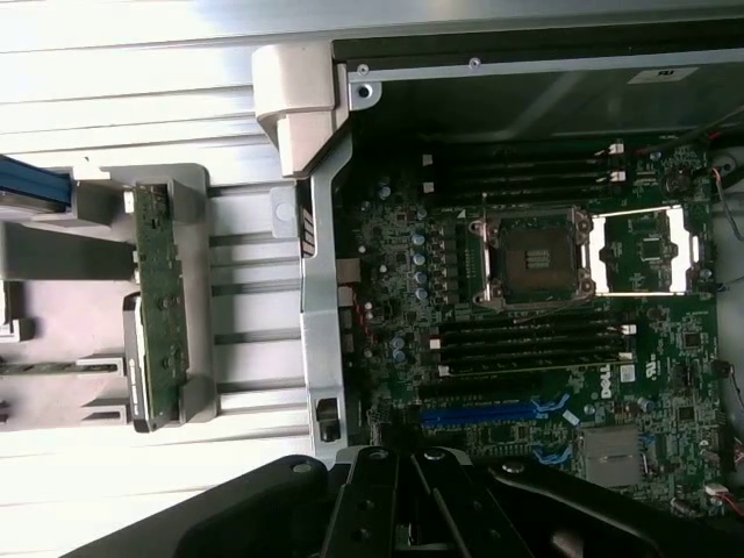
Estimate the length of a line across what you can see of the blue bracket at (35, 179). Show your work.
Real size: about 1.9 cm
Edge pixels: (31, 197), (38, 168)
Apparent size = sqrt((38 - 31)^2 + (197 - 168)^2) = 30 px
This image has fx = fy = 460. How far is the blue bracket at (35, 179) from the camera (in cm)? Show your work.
Depth = focal length * real size / apparent size = 460 * 1.9 / 30 = 29.1 cm
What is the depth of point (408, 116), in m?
0.272
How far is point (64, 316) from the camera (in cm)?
36.4
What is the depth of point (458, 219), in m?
0.351
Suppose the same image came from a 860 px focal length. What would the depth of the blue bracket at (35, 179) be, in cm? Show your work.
Depth = focal length * real size / apparent size = 860 * 1.9 / 30 = 54.5 cm
